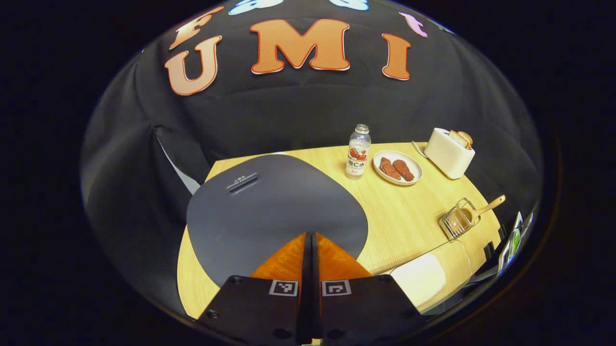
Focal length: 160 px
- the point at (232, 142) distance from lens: 64 centimetres.
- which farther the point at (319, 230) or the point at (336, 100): The point at (336, 100).
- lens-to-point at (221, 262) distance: 13 centimetres.
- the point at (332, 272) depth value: 8 centimetres.
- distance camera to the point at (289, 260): 10 centimetres.
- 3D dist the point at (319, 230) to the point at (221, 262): 13 centimetres.
